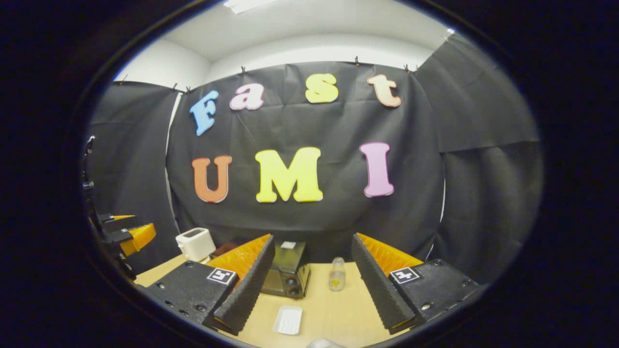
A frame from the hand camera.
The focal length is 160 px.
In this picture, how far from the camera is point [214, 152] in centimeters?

77.2cm

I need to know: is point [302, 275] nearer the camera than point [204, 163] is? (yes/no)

Yes

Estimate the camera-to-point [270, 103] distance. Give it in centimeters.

74.7cm

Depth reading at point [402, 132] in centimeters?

66.5cm

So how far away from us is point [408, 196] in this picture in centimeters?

67.3cm

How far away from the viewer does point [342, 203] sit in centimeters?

71.2cm

